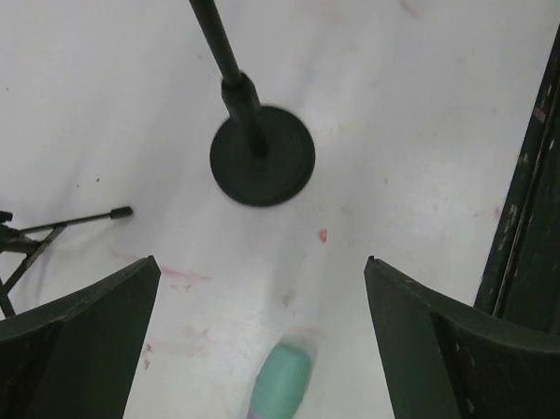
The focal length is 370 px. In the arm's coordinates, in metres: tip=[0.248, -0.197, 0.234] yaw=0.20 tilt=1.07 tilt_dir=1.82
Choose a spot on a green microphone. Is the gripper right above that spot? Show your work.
Green microphone: at (280, 382)
Going straight down, the gripper lands at: (291, 284)
Error right in the picture ≈ -0.008 m
Error up in the picture ≈ -0.084 m
Picture right, in the arm's axes = (cos(yaw), sin(yaw)) = (cos(0.20), sin(0.20)) = (0.980, 0.199)
Picture up, in the arm's axes = (-sin(yaw), cos(yaw)) = (-0.199, 0.980)
Move = error right * picture right + error up * picture up = -0.008 * (0.980, 0.199) + (-0.084) * (-0.199, 0.980) = (0.009, -0.084) m
Target = tip + move = (0.248, -0.197) + (0.009, -0.084) = (0.257, -0.281) m
Length of the move = sqrt(0.009^2 + (-0.084)^2) = 0.084 m
Lined up (within 0.02 m)? 0.084 >= 0.02, so no
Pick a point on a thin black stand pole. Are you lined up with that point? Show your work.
Thin black stand pole: at (262, 155)
Going straight down, the gripper lands at: (291, 284)
Error right in the picture ≈ -0.028 m
Error up in the picture ≈ 0.131 m
Picture right, in the arm's axes = (cos(yaw), sin(yaw)) = (cos(0.20), sin(0.20)) = (0.980, 0.199)
Picture up, in the arm's axes = (-sin(yaw), cos(yaw)) = (-0.199, 0.980)
Move = error right * picture right + error up * picture up = -0.028 * (0.980, 0.199) + 0.131 * (-0.199, 0.980) = (-0.054, 0.123) m
Target = tip + move = (0.248, -0.197) + (-0.054, 0.123) = (0.194, -0.074) m
Length of the move = sqrt((-0.054)^2 + 0.123^2) = 0.134 m
Lined up (within 0.02 m)? 0.134 >= 0.02, so no
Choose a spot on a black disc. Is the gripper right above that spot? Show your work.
Black disc: at (253, 180)
Going straight down, the gripper lands at: (291, 284)
Error right in the picture ≈ -0.037 m
Error up in the picture ≈ 0.105 m
Picture right, in the arm's axes = (cos(yaw), sin(yaw)) = (cos(0.20), sin(0.20)) = (0.980, 0.199)
Picture up, in the arm's axes = (-sin(yaw), cos(yaw)) = (-0.199, 0.980)
Move = error right * picture right + error up * picture up = -0.037 * (0.980, 0.199) + 0.105 * (-0.199, 0.980) = (-0.057, 0.096) m
Target = tip + move = (0.248, -0.197) + (-0.057, 0.096) = (0.191, -0.101) m
Length of the move = sqrt((-0.057)^2 + 0.096^2) = 0.112 m
Lined up (within 0.02 m)? 0.112 >= 0.02, so no
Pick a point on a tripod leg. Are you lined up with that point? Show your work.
Tripod leg: at (0, 295)
Going straight down, the gripper lands at: (291, 284)
Error right in the picture ≈ -0.269 m
Error up in the picture ≈ -0.011 m
Picture right, in the arm's axes = (cos(yaw), sin(yaw)) = (cos(0.20), sin(0.20)) = (0.980, 0.199)
Picture up, in the arm's axes = (-sin(yaw), cos(yaw)) = (-0.199, 0.980)
Move = error right * picture right + error up * picture up = -0.269 * (0.980, 0.199) + (-0.011) * (-0.199, 0.980) = (-0.261, -0.064) m
Target = tip + move = (0.248, -0.197) + (-0.261, -0.064) = (-0.013, -0.261) m
Length of the move = sqrt((-0.261)^2 + (-0.064)^2) = 0.269 m
Lined up (within 0.02 m)? 0.269 >= 0.02, so no
